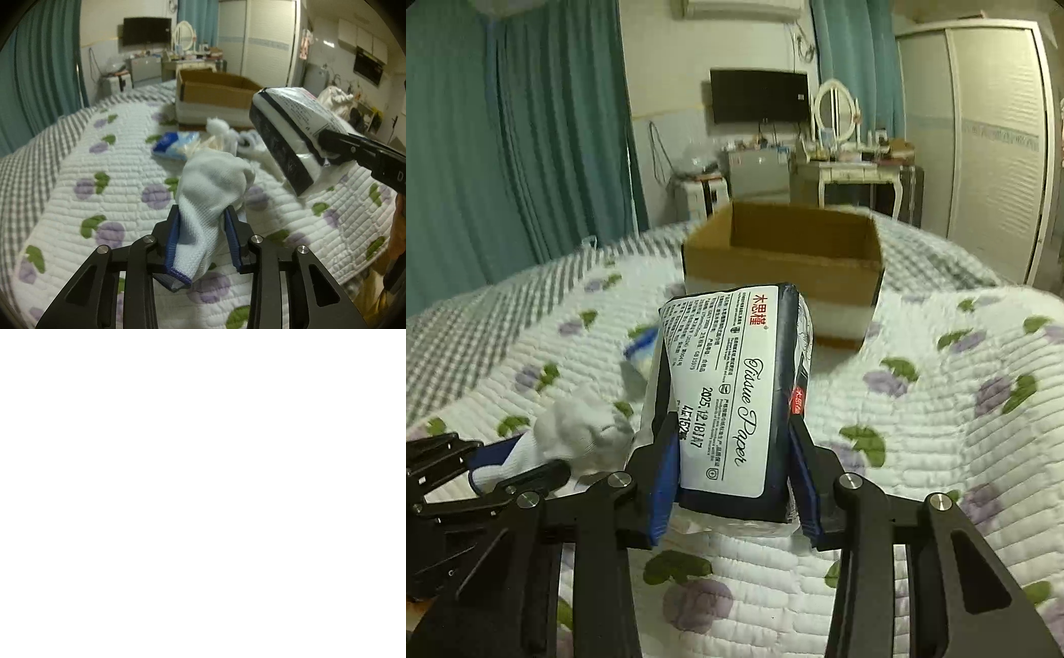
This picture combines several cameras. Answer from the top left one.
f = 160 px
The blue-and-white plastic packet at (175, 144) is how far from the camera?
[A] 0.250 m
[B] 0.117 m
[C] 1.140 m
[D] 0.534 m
[A] 0.250 m
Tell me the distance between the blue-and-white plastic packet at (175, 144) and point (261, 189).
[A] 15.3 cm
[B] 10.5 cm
[A] 15.3 cm
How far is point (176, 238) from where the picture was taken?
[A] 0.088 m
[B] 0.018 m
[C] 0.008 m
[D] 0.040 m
[A] 0.088 m
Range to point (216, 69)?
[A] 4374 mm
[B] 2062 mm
[B] 2062 mm
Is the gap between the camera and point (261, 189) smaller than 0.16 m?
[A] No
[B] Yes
[A] No
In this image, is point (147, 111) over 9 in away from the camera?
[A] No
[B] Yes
[B] Yes
